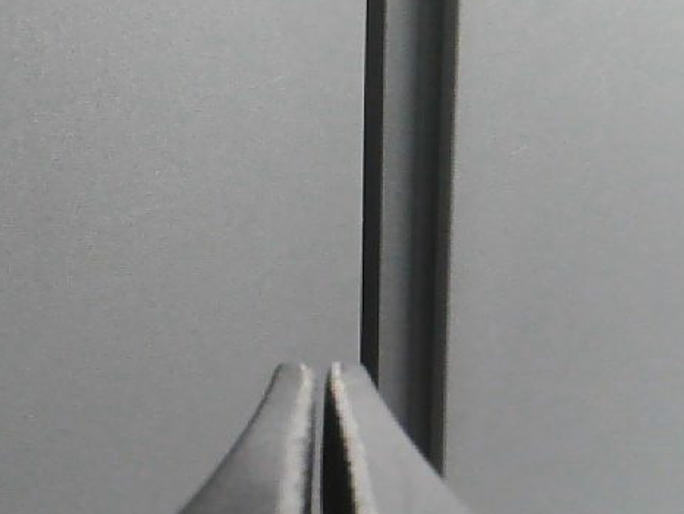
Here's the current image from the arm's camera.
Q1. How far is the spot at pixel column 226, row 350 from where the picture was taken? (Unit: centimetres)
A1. 38.0

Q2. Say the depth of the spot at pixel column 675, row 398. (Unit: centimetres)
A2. 55.5

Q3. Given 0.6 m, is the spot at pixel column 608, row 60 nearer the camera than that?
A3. Yep

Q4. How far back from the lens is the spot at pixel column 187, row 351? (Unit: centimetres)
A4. 36.9

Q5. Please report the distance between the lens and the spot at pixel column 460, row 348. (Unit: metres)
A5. 0.472

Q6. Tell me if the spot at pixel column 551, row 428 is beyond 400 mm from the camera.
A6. Yep

